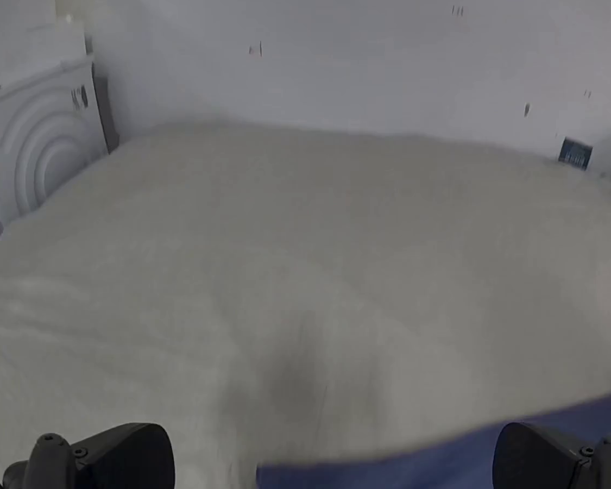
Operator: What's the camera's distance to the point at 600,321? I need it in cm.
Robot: 32.6cm from the camera.
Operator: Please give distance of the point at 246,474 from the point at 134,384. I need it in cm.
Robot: Looks like 15.4cm.
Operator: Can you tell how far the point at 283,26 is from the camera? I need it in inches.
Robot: It's 33.7in away.
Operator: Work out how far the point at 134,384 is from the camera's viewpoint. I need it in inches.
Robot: Approximately 10.9in.
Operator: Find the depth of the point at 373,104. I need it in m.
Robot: Approximately 0.980m.
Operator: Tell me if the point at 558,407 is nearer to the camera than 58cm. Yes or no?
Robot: yes
